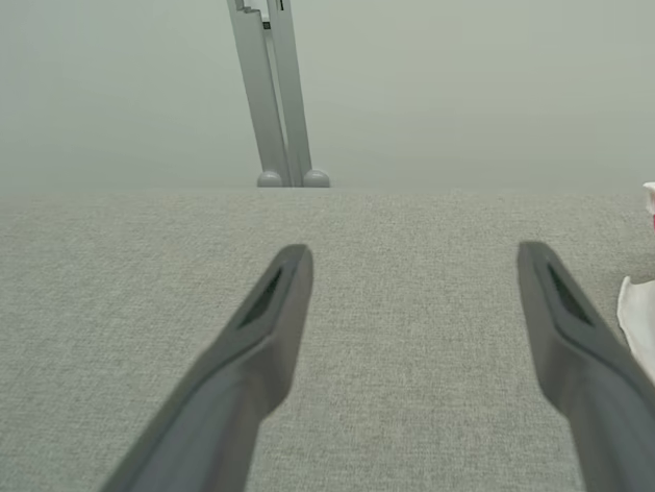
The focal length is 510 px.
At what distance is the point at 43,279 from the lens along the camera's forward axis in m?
0.370

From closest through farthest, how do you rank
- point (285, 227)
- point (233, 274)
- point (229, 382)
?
point (229, 382) < point (233, 274) < point (285, 227)

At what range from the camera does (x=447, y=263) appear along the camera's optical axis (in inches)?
13.30

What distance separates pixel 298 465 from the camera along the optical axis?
23.2 centimetres

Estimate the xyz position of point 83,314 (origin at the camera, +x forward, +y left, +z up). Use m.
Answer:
(0.332, 0.146, -0.041)

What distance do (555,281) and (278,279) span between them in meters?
0.052

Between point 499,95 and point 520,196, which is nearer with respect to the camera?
point 520,196

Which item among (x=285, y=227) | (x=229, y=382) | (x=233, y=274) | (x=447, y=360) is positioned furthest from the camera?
(x=285, y=227)

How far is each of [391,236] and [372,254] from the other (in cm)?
2.9

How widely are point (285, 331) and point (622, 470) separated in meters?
0.054

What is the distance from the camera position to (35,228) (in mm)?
437

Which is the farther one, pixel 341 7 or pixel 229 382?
pixel 341 7

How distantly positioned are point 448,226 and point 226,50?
18.46 inches

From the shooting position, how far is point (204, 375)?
3.14 inches

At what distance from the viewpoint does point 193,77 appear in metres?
0.735

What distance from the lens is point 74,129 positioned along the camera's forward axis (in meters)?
0.818

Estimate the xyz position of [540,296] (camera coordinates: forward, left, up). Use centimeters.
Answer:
(9.0, -3.8, -0.9)

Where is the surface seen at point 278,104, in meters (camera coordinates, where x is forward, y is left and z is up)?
(0.737, 0.070, 0.201)

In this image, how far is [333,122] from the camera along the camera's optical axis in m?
0.734

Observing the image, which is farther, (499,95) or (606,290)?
(499,95)

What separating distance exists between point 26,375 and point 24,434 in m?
0.040

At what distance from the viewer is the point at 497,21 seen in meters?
0.611

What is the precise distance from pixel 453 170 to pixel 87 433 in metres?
0.595
